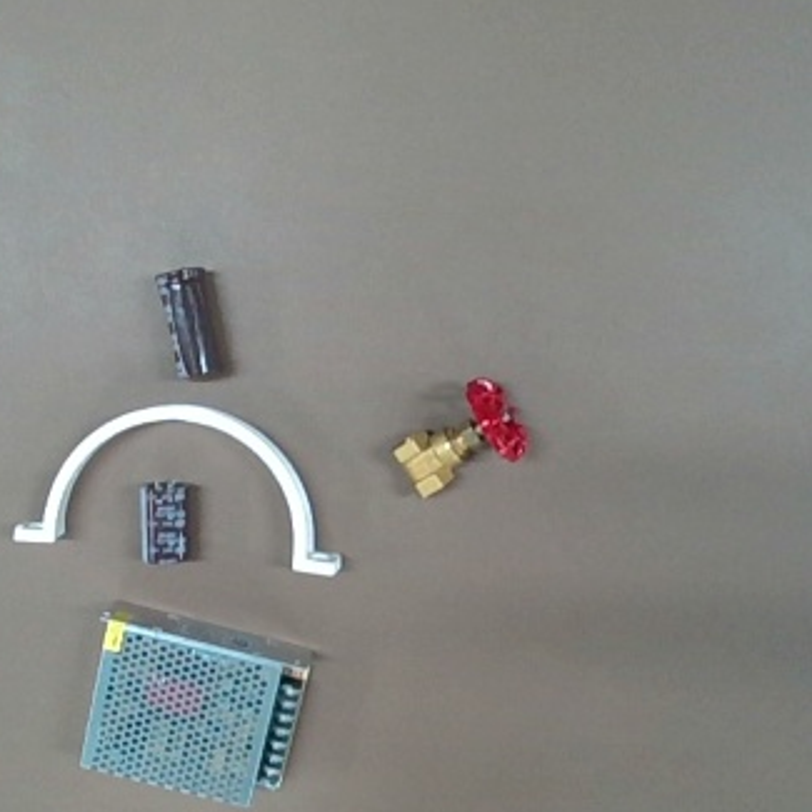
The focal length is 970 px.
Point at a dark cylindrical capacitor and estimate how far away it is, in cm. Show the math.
Pixel: (186, 288)
Edge pixels: (181, 271), (206, 378)
Size in pixels = √((206 − 181)² + (378 − 271)²) = 110 px
True size ≈ 6.3 cm
Distance from the camera = focal length × true size / size in pixels = 970 × 6.3 / 110 = 55.6 cm
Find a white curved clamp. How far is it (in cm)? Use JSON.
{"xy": [308, 560], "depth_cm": 58.3}
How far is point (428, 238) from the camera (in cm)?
56.5
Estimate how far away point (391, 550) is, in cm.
60.2
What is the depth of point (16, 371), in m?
0.59
